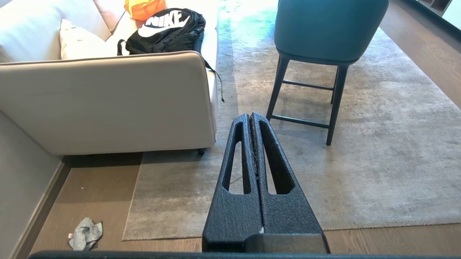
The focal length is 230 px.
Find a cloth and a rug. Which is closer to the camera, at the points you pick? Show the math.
Cloth: at (87, 235), depth ≈ 102.3 cm
Rug: at (380, 180), depth ≈ 117.0 cm
Depths: 102.3 < 117.0
Closer: cloth
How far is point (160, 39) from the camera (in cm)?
116.0
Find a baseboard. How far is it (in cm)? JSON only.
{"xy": [29, 239], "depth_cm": 103.2}
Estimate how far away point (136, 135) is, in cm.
107.6
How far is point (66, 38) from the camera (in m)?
1.01
